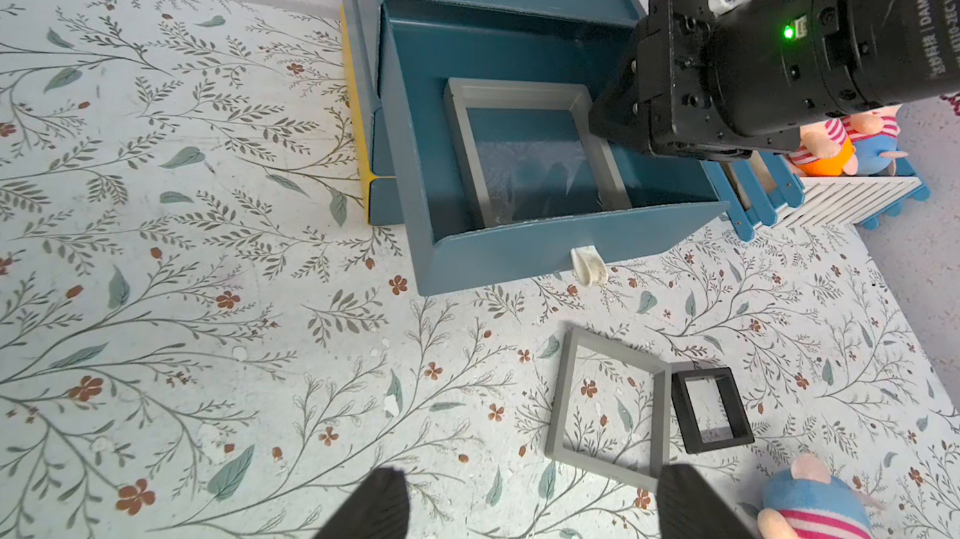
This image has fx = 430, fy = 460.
Am I, at my fingertips, closer than 20 cm to the drawer at <559, 242>?
Answer: yes
